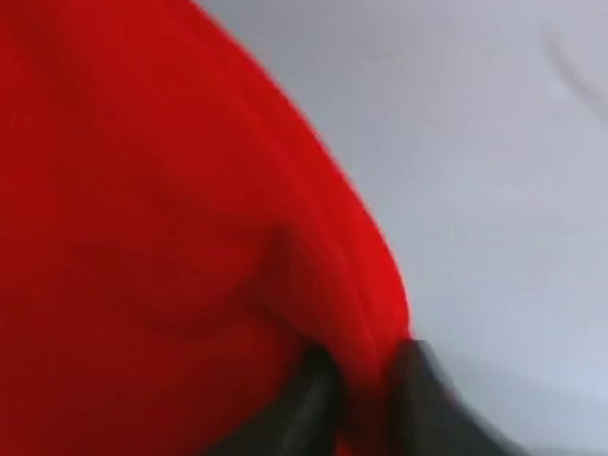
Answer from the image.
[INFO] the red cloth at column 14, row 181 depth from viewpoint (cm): 14.3
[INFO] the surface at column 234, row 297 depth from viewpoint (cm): 14.5
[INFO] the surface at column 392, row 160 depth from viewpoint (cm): 19.1
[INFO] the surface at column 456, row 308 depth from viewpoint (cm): 22.3
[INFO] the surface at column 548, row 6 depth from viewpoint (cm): 13.3
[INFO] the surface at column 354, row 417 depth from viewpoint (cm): 13.7
